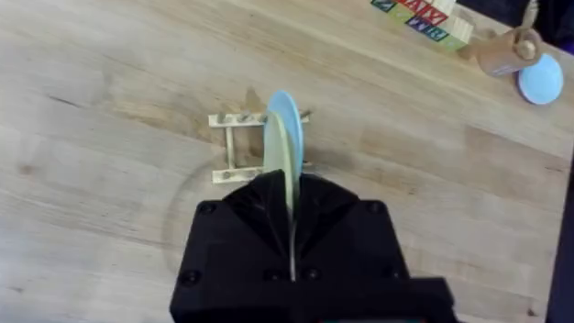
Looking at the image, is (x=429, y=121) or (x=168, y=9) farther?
(x=429, y=121)

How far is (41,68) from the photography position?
0.377 m

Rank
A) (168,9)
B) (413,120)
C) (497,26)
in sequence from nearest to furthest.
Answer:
(168,9) → (413,120) → (497,26)

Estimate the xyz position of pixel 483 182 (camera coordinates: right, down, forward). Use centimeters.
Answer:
(30.0, 3.1, 51.0)

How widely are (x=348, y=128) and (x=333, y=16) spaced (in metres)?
0.157

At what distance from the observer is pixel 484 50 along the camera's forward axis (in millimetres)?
509

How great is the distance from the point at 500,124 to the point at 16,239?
662 mm

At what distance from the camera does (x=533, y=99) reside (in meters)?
0.531

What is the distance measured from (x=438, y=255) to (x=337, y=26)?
0.358 metres

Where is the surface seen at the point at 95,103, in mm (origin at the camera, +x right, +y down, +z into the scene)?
(-222, -68, 389)

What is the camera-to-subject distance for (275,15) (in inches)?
17.51

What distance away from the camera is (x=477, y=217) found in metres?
0.505

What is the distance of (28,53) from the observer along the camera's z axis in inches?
14.77

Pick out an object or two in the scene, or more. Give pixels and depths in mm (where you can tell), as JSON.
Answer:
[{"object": "sky-blue plate", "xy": [289, 126]}, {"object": "pale yellow round plastic plate", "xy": [280, 160]}, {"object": "small light-wood dish rack", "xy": [240, 144], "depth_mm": 424}]

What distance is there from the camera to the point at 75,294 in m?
0.377

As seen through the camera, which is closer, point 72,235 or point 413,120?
point 72,235

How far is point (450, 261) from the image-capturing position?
0.490 meters

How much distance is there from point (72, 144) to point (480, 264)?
57.3cm
